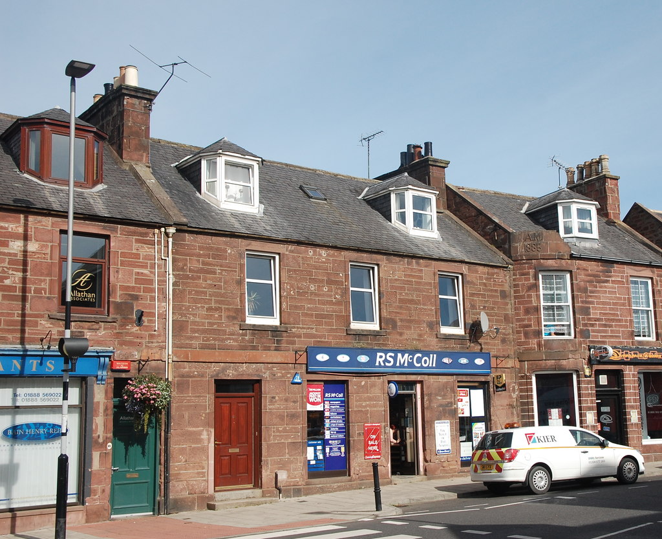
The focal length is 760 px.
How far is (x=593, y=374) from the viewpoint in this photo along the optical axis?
22.8 m

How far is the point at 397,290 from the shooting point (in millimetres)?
20344

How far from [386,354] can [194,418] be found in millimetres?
5535

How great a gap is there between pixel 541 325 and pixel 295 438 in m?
8.91

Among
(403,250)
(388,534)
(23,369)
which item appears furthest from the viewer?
(403,250)

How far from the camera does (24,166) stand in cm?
1653

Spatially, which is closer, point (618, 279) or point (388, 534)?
point (388, 534)

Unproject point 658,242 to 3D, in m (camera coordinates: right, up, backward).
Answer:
(11.56, 0.96, -26.72)

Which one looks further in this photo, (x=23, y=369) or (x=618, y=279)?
(x=618, y=279)

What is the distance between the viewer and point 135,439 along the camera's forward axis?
51.8 ft

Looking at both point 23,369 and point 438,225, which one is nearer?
point 23,369

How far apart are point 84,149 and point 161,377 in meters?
5.52

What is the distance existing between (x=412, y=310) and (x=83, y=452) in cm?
939

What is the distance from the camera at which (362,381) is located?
63.1 ft

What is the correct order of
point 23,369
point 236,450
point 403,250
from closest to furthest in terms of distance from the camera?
point 23,369, point 236,450, point 403,250

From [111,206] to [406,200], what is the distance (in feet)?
30.8

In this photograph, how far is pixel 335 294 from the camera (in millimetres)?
19219

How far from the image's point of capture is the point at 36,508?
14.3m

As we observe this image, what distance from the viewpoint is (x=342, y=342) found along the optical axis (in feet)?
62.7

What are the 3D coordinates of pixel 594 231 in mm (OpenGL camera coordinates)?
(8706, 1260, -25000)

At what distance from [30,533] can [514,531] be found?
8593 mm

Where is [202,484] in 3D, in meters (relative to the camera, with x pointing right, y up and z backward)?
(-2.75, -4.61, -16.23)

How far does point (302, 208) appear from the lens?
2103cm
